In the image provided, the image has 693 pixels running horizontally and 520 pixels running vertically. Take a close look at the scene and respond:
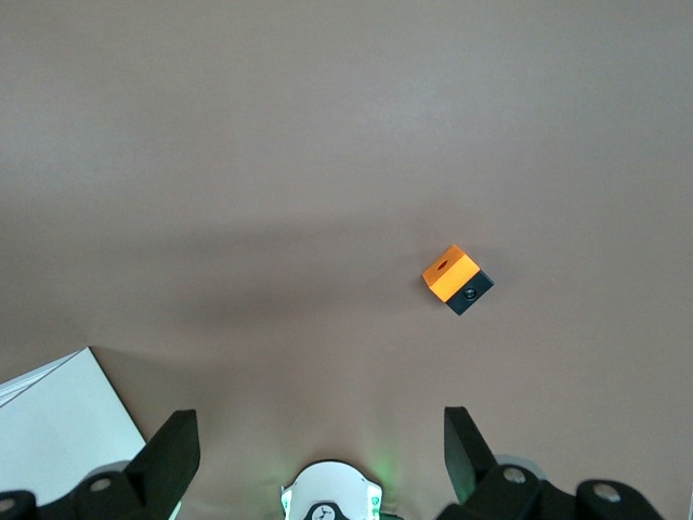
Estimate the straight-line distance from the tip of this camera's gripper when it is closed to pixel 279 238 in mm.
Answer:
527

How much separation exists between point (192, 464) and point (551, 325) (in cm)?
67.9

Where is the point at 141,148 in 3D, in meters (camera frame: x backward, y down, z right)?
(-0.643, -0.174, -0.321)

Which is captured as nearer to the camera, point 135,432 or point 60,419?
point 60,419

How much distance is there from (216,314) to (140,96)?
0.358 metres

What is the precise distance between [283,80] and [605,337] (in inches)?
26.21

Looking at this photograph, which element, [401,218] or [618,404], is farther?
[618,404]

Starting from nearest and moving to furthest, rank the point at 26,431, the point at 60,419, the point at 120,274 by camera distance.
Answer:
the point at 26,431, the point at 60,419, the point at 120,274

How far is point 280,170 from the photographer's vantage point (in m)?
0.646

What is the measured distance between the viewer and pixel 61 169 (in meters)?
0.653

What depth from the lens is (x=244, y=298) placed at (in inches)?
27.54

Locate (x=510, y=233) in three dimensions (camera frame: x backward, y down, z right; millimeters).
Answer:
(-661, -45, 255)

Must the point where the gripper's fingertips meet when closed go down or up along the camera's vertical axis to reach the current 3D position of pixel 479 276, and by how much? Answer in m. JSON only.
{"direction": "up", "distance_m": 0.038}

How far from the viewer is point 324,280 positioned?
0.688 metres

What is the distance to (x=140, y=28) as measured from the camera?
0.600 meters

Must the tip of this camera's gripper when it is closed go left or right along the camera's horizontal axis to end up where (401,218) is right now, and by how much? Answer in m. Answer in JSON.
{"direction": "right", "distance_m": 0.093}

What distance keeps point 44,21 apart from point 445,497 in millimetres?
1028

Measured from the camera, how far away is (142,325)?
2.347ft

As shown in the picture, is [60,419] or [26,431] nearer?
[26,431]

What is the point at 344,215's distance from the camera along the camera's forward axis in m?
0.661

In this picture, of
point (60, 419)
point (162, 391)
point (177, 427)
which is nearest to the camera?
point (177, 427)

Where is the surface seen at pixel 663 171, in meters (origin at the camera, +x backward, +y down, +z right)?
(-0.631, -0.137, 0.478)

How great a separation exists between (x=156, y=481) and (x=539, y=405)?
75.5 centimetres

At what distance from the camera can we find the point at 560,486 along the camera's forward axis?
776 millimetres

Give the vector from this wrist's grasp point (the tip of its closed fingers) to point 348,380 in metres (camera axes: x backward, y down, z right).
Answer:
(-0.569, 0.148, 0.009)

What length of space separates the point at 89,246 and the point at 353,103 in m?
0.486

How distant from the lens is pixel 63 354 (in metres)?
0.732
